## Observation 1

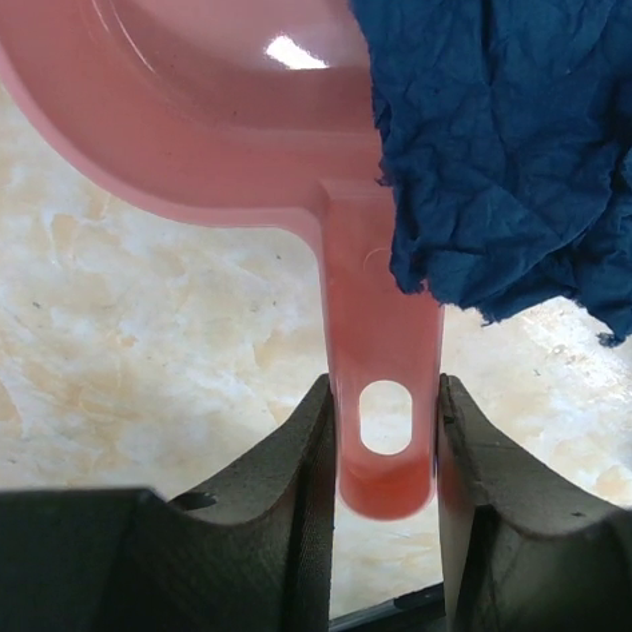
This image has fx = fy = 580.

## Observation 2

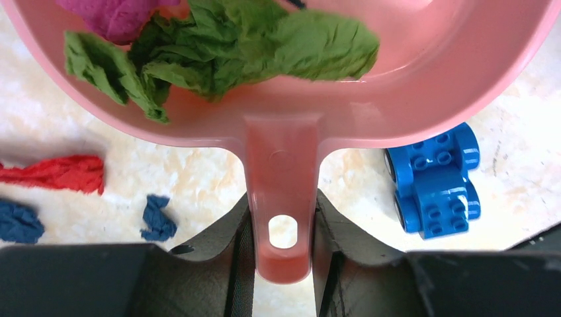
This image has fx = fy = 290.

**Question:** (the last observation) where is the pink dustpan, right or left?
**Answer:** Right

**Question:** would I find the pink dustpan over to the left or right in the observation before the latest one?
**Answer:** Left

